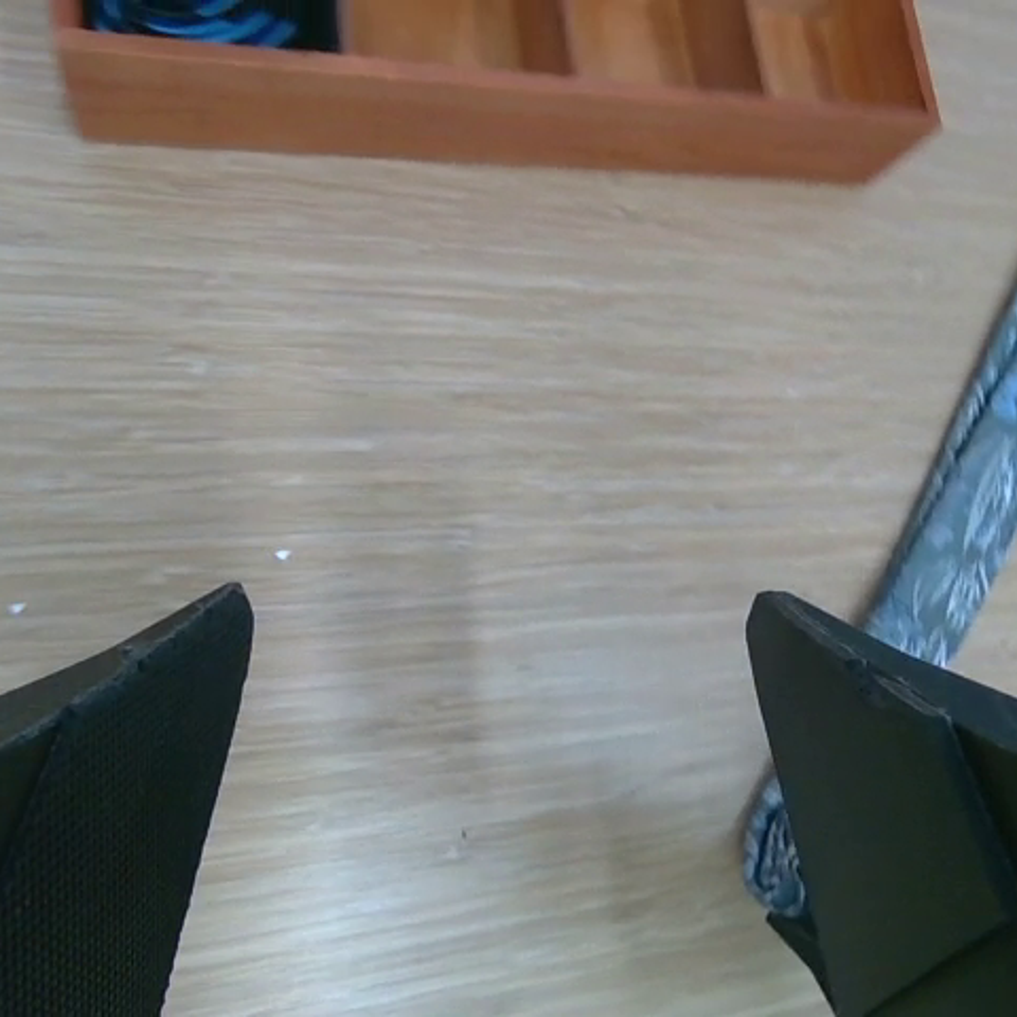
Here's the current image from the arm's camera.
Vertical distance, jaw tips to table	151 mm
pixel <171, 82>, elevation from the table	39 mm
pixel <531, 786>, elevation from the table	0 mm
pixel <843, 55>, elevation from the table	19 mm
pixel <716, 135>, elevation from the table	29 mm
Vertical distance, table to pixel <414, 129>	20 mm
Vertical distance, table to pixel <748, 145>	25 mm
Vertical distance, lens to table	294 mm
